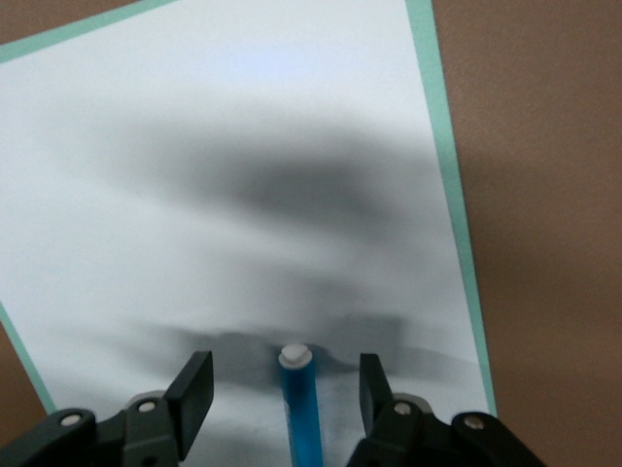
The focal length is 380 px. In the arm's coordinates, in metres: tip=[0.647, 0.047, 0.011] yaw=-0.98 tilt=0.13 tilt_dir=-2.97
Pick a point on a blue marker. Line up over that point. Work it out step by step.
Blue marker: at (298, 408)
Where the gripper would land: (289, 368)
Offset right in the picture ~ 0.004 m
Offset up in the picture ~ -0.019 m
Picture right, in the arm's axes = (cos(yaw), sin(yaw)) = (cos(-0.98), sin(-0.98)) = (0.557, -0.830)
Picture up, in the arm's axes = (-sin(yaw), cos(yaw)) = (0.830, 0.557)
Move = offset right * picture right + offset up * picture up = 0.004 * (0.557, -0.830) + (-0.019) * (0.830, 0.557) = (-0.014, -0.014) m
Goal = tip + move = (0.647, 0.047) + (-0.014, -0.014) = (0.633, 0.033) m
Distance to move = sqrt((-0.014)**2 + (-0.014)**2) = 0.01980 m
Lined up before moving (within 0.02 m)? 0.01980 < 0.02, so yes
